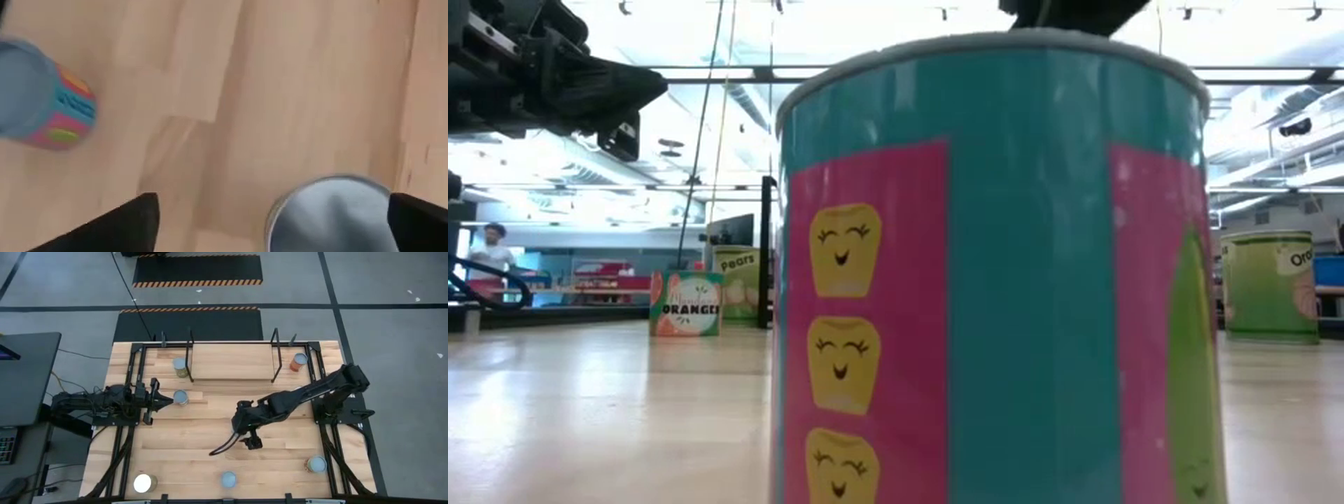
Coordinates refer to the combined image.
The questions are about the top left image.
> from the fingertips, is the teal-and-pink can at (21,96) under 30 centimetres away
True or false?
True
